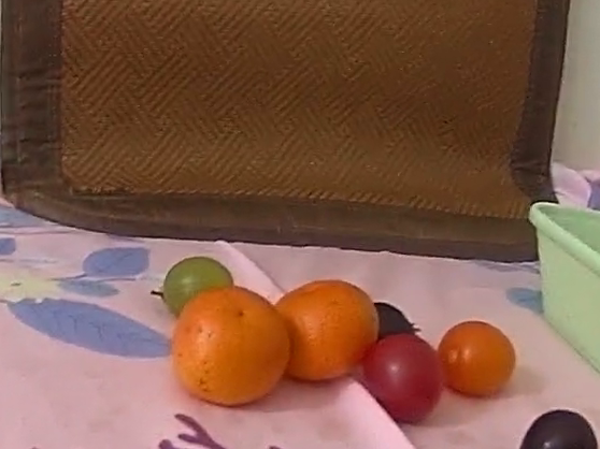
Judging by the image, how wide do you think the red fruit at column 404, row 374 is? Answer in mm.
Answer: 26 millimeters
the depth at the red fruit at column 404, row 374?
Options: 263 millimeters | 64 millimeters | 130 millimeters
Answer: 263 millimeters
